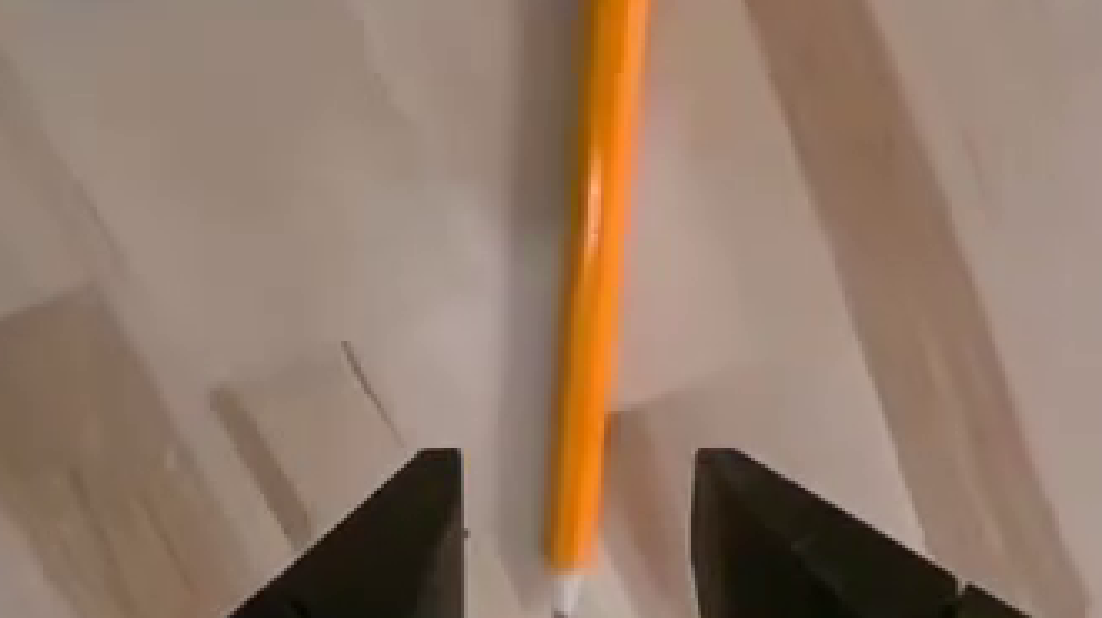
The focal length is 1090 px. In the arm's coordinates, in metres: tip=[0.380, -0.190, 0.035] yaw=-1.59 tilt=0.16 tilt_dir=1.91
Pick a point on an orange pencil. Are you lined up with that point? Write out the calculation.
Orange pencil: pixel (596, 135)
Spot straight below the gripper: (616, 329)
Error right in the picture ≈ -0.004 m
Error up in the picture ≈ 0.027 m
Picture right, in the arm's axes = (cos(yaw), sin(yaw)) = (cos(-1.59), sin(-1.59)) = (-0.019, -1.000)
Picture up, in the arm's axes = (-sin(yaw), cos(yaw)) = (1.000, -0.019)
Move = error right × picture right + error up × picture up = -0.004 × (-0.019, -1.000) + 0.027 × (1.000, -0.019) = (0.027, 0.003) m
Goal = tip + move = (0.380, -0.190) + (0.027, 0.003) = (0.407, -0.187) m
Distance to move = √(0.027² + 0.003²) = 0.027 m
Lined up (within 0.02 m)? 0.027 ≥ 0.02, so no
